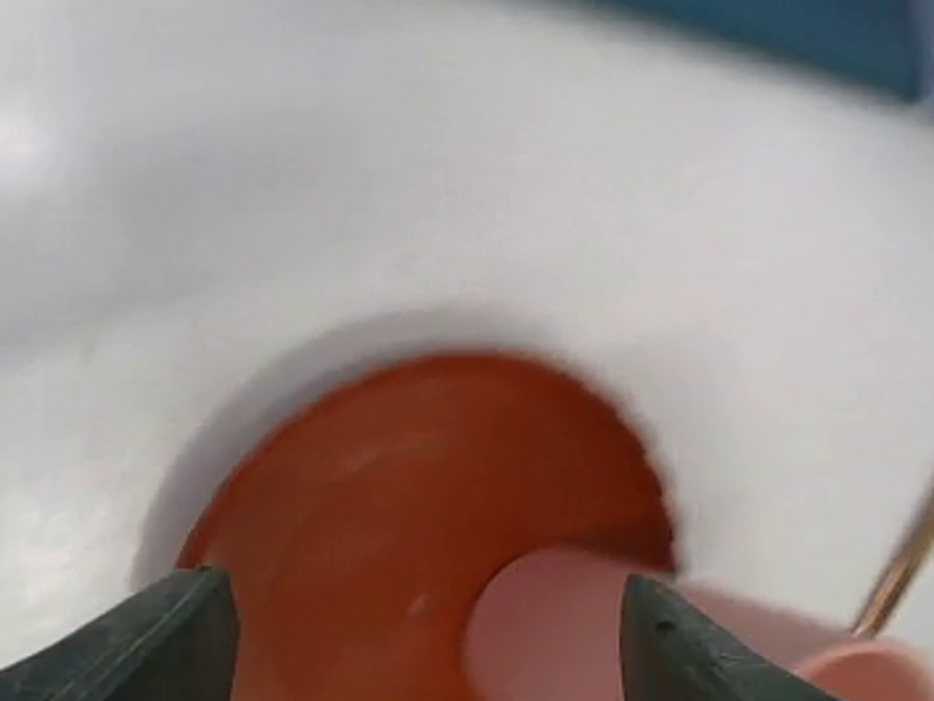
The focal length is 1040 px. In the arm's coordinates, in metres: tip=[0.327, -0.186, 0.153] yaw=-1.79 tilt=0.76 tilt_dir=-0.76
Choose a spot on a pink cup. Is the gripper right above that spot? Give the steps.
Pink cup: at (541, 644)
Spot straight below the gripper: (198, 406)
Gap right in the image: about 0.082 m
Gap up in the image: about -0.067 m
Image right, in the arm's axes = (cos(yaw), sin(yaw)) = (cos(-1.79), sin(-1.79)) = (-0.217, -0.976)
Image up, in the arm's axes = (-sin(yaw), cos(yaw)) = (0.976, -0.217)
Move = gap right * image right + gap up * image up = 0.082 * (-0.217, -0.976) + (-0.067) * (0.976, -0.217) = (-0.083, -0.065) m
Goal = tip + move = (0.327, -0.186) + (-0.083, -0.065) = (0.244, -0.251) m
Distance to move = sqrt((-0.083)^2 + (-0.065)^2) = 0.105 m
Lined up (within 0.02 m)? 0.105 >= 0.02, so no
